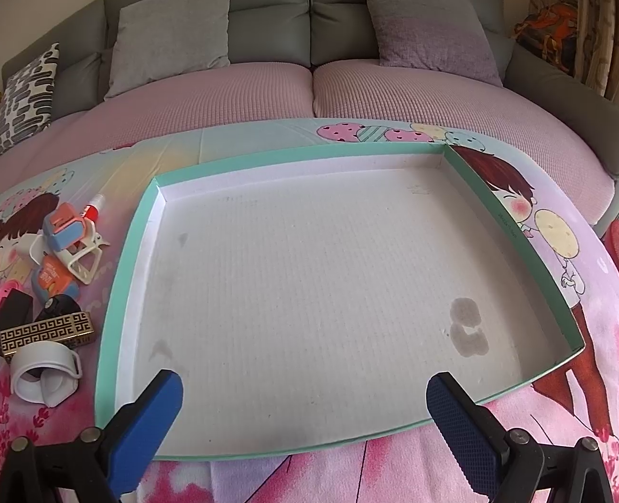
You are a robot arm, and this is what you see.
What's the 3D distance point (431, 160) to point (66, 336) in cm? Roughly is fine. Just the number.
36
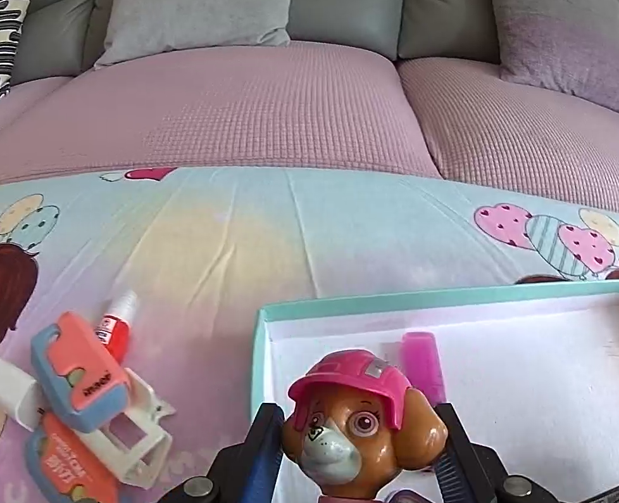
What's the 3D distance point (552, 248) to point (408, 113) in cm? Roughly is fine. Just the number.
33
